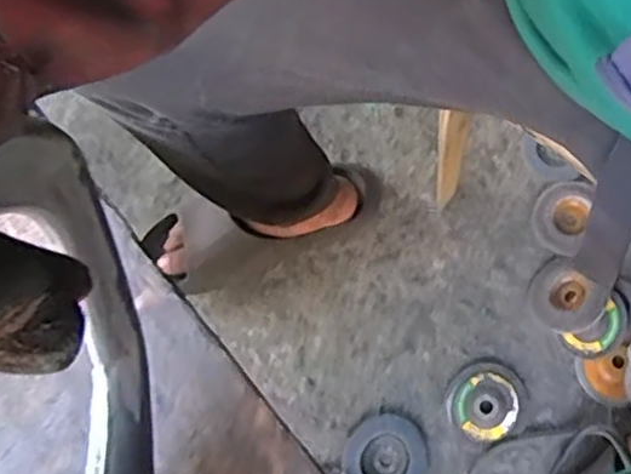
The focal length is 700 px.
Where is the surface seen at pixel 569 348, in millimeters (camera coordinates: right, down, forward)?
(304, 135, 810)

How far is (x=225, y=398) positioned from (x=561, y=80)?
0.276m

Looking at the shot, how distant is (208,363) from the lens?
47.3cm

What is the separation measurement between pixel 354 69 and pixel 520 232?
1.707 feet

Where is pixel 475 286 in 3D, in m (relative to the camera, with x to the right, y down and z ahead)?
(0.205, 0.063, 0.879)

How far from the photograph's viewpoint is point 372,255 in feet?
3.004

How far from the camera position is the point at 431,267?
898mm

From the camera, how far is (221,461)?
0.453m

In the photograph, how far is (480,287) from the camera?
2.877 ft

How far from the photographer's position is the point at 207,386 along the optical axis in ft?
1.538

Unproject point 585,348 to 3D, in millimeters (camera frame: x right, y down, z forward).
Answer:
(319, 134, 797)

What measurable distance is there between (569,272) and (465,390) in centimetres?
19.1

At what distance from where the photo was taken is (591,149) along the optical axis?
37.4 cm

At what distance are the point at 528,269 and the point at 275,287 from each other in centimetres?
32.0

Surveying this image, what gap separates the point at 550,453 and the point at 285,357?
0.338 meters

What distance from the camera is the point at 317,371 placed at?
897 mm

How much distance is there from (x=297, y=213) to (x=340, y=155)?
176mm

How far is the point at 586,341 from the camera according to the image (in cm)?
79.7
